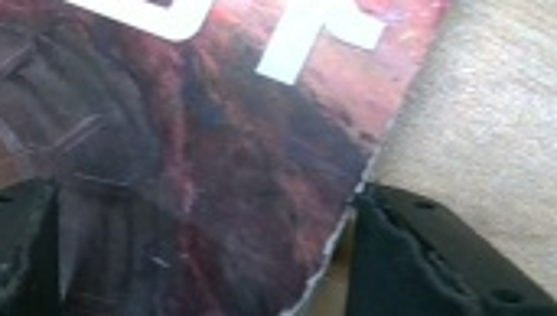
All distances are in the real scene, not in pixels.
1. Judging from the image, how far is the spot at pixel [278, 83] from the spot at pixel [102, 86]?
2.8 cm.
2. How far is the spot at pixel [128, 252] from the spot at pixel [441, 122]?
5.3 cm.
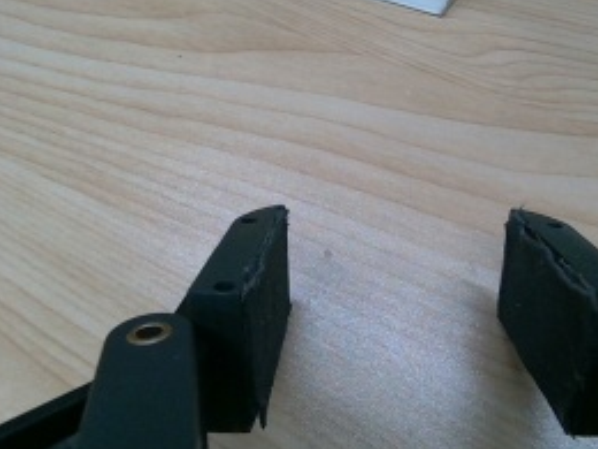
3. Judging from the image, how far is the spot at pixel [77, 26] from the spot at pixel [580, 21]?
17.3 cm.
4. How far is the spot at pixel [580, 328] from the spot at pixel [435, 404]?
3.7 cm.
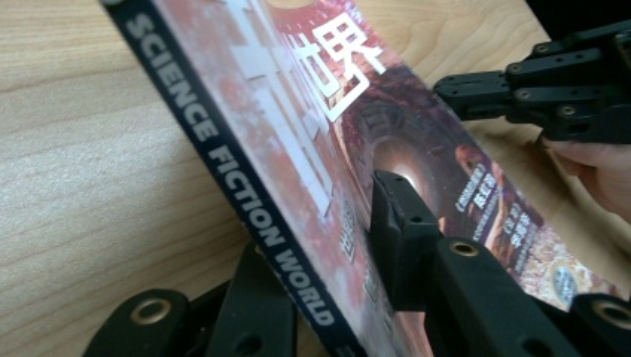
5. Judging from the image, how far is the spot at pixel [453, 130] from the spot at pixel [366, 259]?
14.1 cm.
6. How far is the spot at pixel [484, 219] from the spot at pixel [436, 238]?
12.6 cm.
